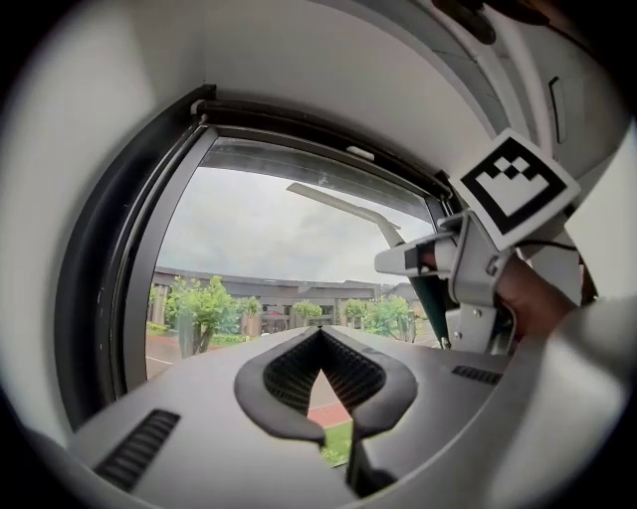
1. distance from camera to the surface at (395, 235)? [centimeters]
around 17.7cm
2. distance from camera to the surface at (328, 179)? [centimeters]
around 39.4cm
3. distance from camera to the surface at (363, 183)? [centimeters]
around 43.3cm
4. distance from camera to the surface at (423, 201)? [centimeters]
around 53.1cm
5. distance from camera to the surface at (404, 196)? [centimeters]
around 49.0cm
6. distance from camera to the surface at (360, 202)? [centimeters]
around 41.7cm
